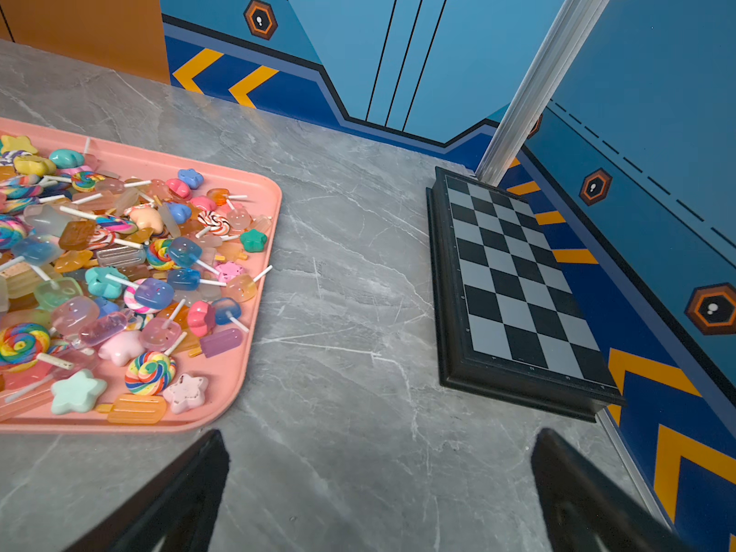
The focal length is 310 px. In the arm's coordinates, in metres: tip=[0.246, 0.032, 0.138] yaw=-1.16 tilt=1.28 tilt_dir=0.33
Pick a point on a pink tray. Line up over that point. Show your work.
Pink tray: pixel (129, 162)
Where the gripper would land: (319, 525)
Gap right in the image ≈ -0.246 m
Gap up in the image ≈ 0.275 m
Image right, in the arm's axes = (cos(yaw), sin(yaw)) = (cos(-1.16), sin(-1.16)) = (0.399, -0.917)
Image up, in the arm's axes = (-sin(yaw), cos(yaw)) = (0.917, 0.399)
Move = gap right × image right + gap up × image up = -0.246 × (0.399, -0.917) + 0.275 × (0.917, 0.399) = (0.154, 0.335) m
New position = tip + move = (0.246, 0.032) + (0.154, 0.335) = (0.400, 0.367) m
Distance to move = √(0.154² + 0.335²) = 0.369 m
Lined up before moving (within 0.02 m)? 0.369 ≥ 0.02, so no
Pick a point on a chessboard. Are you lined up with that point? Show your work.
Chessboard: pixel (519, 351)
Where the gripper would land: (319, 525)
Gap right in the image ≈ 0.152 m
Gap up in the image ≈ 0.115 m
Image right, in the arm's axes = (cos(yaw), sin(yaw)) = (cos(-1.16), sin(-1.16)) = (0.399, -0.917)
Image up, in the arm's axes = (-sin(yaw), cos(yaw)) = (0.917, 0.399)
Move = gap right × image right + gap up × image up = 0.152 × (0.399, -0.917) + 0.115 × (0.917, 0.399) = (0.166, -0.093) m
New position = tip + move = (0.246, 0.032) + (0.166, -0.093) = (0.412, -0.061) m
Distance to move = √(0.166² + (-0.093)²) = 0.190 m
Lined up (within 0.02 m)? 0.190 ≥ 0.02, so no
